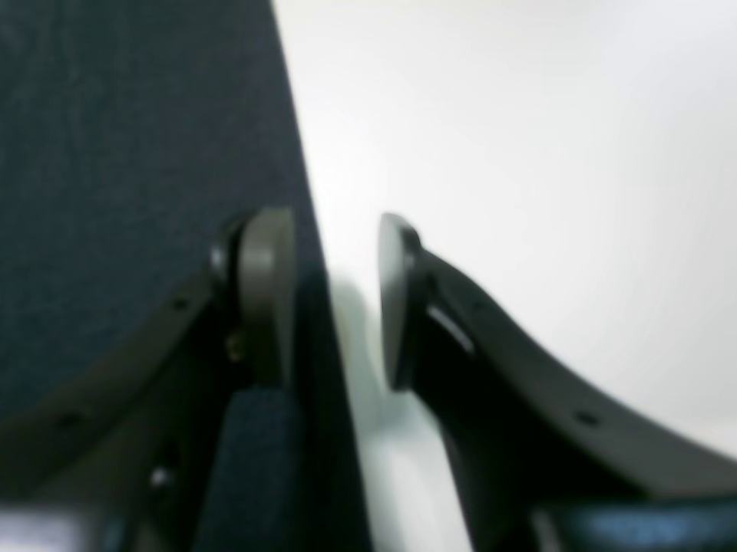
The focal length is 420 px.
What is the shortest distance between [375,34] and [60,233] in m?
0.139

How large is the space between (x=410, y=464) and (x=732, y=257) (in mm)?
126

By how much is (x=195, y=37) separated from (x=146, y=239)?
0.086 meters

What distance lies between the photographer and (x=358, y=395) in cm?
13.3

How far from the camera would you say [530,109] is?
6.29 inches

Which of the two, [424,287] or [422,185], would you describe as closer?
[424,287]

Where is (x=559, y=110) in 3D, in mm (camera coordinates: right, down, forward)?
(69, -61, 160)

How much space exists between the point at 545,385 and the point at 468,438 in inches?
0.83

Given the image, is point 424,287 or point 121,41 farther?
point 121,41

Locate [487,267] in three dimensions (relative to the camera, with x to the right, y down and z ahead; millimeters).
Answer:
(39, -3, 144)

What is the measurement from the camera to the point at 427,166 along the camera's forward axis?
0.500ft

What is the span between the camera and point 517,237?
0.147 metres

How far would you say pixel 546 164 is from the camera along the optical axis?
0.155 m

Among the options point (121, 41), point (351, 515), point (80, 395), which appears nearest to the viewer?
point (80, 395)

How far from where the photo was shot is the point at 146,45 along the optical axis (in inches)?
6.20

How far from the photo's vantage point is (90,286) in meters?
0.134

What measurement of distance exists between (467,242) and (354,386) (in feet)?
0.200

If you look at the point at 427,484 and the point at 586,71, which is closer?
the point at 427,484

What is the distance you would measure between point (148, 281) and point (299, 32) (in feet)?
0.368

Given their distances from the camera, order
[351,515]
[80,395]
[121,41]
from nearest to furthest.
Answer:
[80,395] → [351,515] → [121,41]

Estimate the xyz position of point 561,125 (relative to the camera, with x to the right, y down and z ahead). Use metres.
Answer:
(0.069, -0.055, 0.159)

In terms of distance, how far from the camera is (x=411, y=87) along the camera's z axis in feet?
0.526

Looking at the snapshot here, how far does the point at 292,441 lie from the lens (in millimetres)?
128
